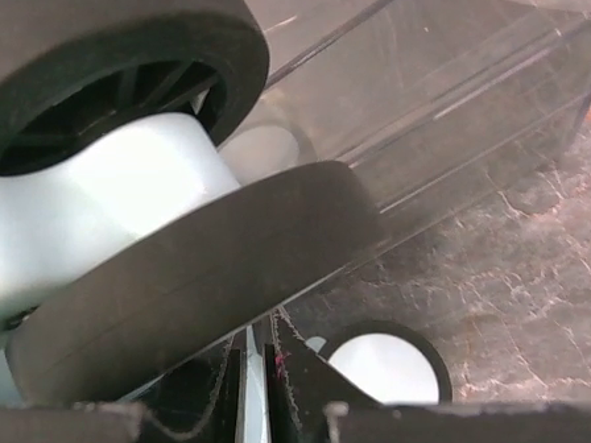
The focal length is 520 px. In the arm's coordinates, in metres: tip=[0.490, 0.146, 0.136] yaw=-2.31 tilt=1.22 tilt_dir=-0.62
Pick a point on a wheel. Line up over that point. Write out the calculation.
Wheel: at (198, 274)
Spot straight below the gripper: (254, 314)
Gap right in the picture: about 0.015 m (as if seen from straight overhead; perspective puts the point's pixel left of the landing spot)
Gap up in the picture: about -0.008 m (as if seen from straight overhead; perspective puts the point's pixel above the landing spot)
Picture right, in the arm's axes = (cos(yaw), sin(yaw)) = (cos(-2.31), sin(-2.31)) = (-0.674, -0.739)
Picture up, in the arm's axes = (-sin(yaw), cos(yaw)) = (0.739, -0.674)
Move = gap right * picture right + gap up * picture up = 0.015 * (-0.674, -0.739) + (-0.008) * (0.739, -0.674) = (-0.016, -0.006) m
New position = tip + move = (0.490, 0.146) + (-0.016, -0.006) = (0.474, 0.140) m
Distance to move = sqrt((-0.016)^2 + (-0.006)^2) = 0.017 m
Already lined up (within 0.02 m)? 0.017 < 0.02, so yes
